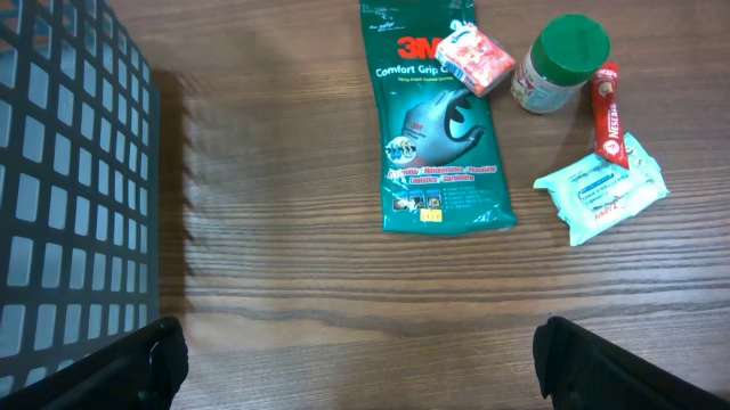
**If this photo were printed and then turned round through a full circle, which side would the jar be on, left or right?
[a] right [b] left**
a

**To back off from the jar, should the gripper head left or right in the camera's view?
[a] left [b] right**
a

